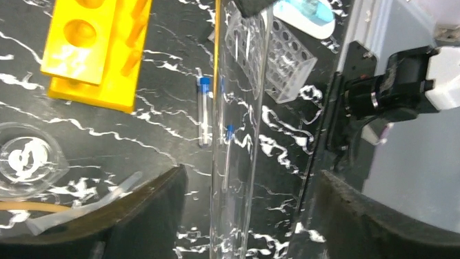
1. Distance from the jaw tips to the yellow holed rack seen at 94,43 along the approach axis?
About 117 millimeters
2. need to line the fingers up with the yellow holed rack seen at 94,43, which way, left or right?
Left
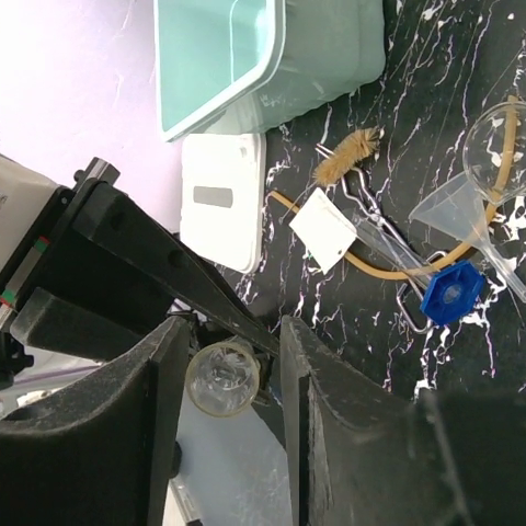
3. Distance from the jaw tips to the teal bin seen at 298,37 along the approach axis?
About 305 millimeters
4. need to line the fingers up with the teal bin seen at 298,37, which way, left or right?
Right
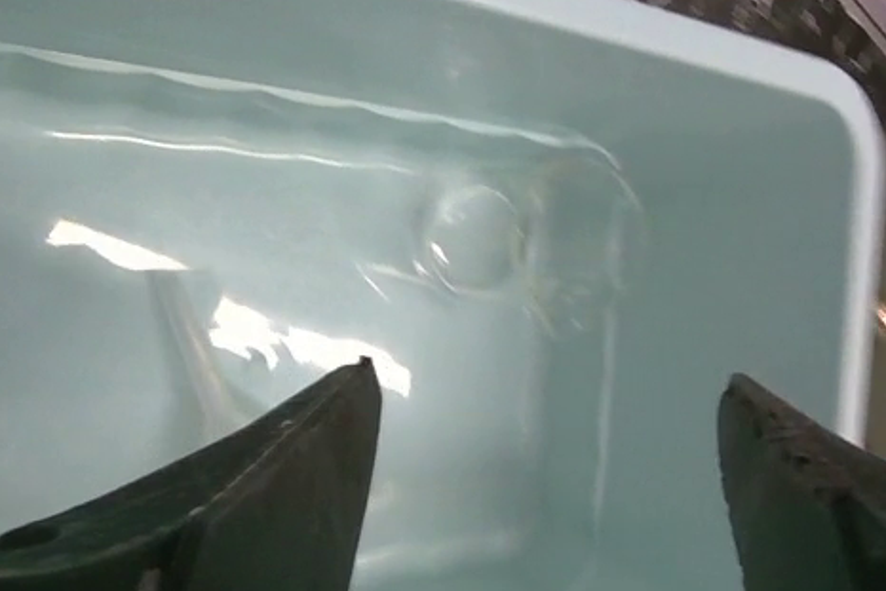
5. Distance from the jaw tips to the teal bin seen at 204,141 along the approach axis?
About 125 millimeters
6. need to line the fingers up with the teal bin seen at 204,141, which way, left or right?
Left
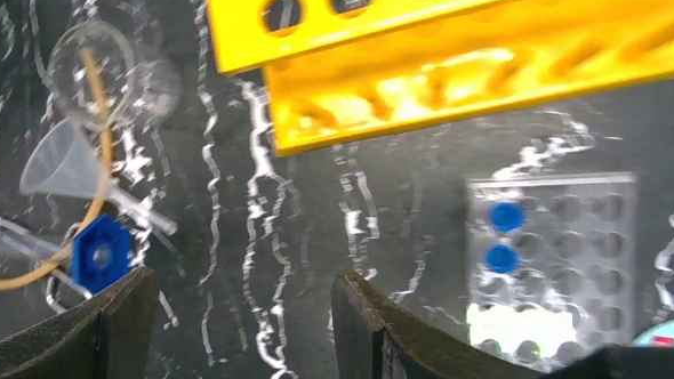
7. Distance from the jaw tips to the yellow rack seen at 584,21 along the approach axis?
About 160 millimeters
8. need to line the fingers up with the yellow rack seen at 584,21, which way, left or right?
Right
